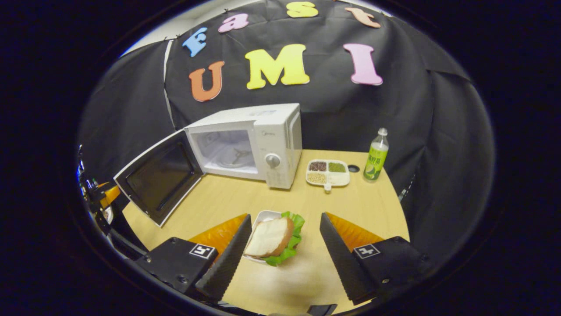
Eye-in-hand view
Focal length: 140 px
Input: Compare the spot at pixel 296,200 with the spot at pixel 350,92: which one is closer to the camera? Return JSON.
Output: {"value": "spot at pixel 296,200"}
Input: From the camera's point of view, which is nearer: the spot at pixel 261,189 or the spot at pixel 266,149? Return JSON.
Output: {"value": "spot at pixel 266,149"}
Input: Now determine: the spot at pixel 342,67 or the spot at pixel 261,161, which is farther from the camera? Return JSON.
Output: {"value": "spot at pixel 342,67"}
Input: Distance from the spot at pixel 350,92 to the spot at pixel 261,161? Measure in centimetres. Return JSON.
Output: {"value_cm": 57.7}
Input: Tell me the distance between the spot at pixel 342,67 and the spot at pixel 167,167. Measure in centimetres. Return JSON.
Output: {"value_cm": 91.4}
